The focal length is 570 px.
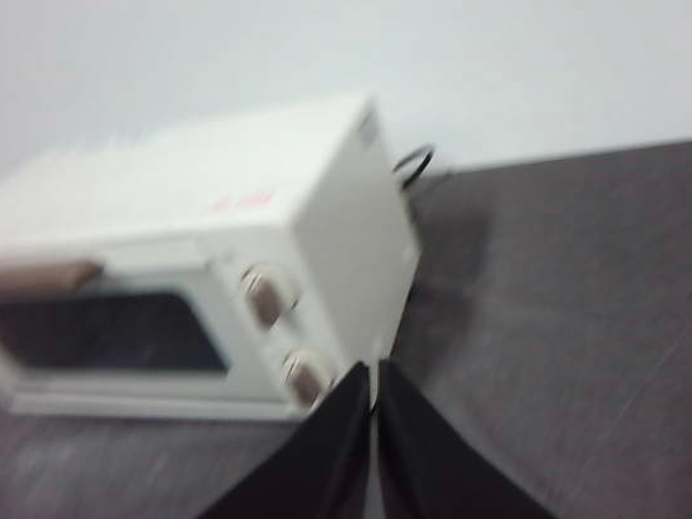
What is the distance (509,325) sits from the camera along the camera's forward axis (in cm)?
49.3

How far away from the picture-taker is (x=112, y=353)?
1.512ft

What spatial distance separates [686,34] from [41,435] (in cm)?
76.5

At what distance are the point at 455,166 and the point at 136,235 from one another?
495 mm

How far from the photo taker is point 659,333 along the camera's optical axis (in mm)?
438

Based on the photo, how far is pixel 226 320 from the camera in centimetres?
39.2

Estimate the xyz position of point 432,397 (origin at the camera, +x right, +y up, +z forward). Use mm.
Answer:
(68, -109, 451)

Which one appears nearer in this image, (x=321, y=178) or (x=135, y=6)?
(x=321, y=178)

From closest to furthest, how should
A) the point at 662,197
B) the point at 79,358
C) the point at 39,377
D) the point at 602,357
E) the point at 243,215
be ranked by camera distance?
the point at 243,215
the point at 602,357
the point at 79,358
the point at 39,377
the point at 662,197

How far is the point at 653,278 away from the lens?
1.604 feet

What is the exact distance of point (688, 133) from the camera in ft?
2.159

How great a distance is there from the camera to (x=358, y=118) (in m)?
0.437

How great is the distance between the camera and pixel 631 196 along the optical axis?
597 millimetres

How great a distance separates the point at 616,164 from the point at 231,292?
50.5cm

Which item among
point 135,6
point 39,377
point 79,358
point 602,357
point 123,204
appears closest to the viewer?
point 123,204

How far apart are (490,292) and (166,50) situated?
531mm

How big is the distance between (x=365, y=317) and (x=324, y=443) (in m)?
0.332

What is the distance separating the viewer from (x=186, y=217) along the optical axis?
35.8cm

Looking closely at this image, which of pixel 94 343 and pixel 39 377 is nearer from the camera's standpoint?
pixel 94 343

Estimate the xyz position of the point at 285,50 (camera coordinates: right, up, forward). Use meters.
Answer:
(-0.077, 0.264, 0.719)

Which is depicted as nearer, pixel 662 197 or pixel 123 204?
pixel 123 204

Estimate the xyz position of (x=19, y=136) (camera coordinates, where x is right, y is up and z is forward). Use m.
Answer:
(-0.502, 0.191, 0.904)

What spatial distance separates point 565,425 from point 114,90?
0.726 metres
